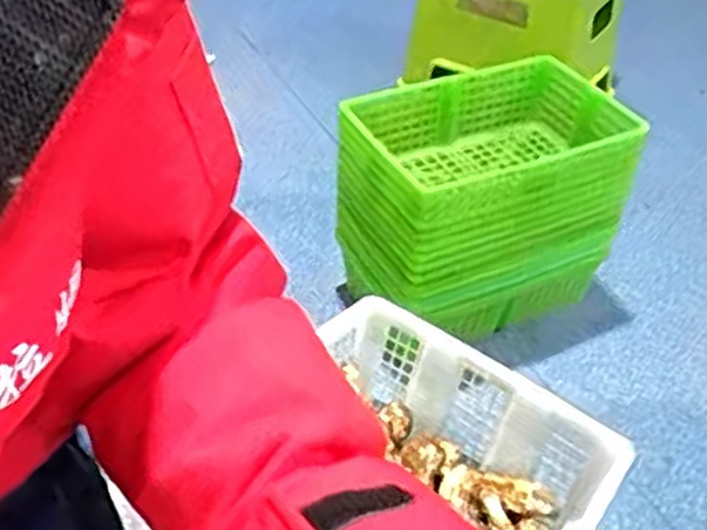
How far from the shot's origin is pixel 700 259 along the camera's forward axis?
1.336 metres

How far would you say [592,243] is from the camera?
1.136 m

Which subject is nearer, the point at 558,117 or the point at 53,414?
the point at 53,414

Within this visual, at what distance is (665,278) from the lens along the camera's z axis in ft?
4.369

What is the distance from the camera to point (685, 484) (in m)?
1.020

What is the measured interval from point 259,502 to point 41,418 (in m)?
0.121

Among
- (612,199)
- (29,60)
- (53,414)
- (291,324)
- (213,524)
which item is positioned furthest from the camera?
(612,199)

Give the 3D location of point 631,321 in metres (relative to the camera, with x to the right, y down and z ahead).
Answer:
(0.405, 0.083, 1.221)

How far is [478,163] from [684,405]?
42.4 cm

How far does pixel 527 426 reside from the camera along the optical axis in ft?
3.064

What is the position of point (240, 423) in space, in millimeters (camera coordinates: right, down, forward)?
(-45, 64, 335)

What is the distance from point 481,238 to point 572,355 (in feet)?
0.867

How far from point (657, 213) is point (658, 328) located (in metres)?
0.254

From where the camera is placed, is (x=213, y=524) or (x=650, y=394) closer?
(x=213, y=524)

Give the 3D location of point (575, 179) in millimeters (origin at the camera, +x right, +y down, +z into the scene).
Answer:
(274, -105, 1034)

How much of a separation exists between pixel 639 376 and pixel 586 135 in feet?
1.122

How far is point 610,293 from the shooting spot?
1.314 m

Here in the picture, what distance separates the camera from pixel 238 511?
0.995ft

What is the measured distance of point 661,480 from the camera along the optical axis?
1.022 metres

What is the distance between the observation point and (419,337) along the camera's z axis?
3.245ft

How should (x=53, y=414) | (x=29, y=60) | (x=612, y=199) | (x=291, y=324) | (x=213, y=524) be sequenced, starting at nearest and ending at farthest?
(x=29, y=60)
(x=213, y=524)
(x=53, y=414)
(x=291, y=324)
(x=612, y=199)

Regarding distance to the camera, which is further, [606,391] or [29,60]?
[606,391]

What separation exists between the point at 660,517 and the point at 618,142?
45.2 cm
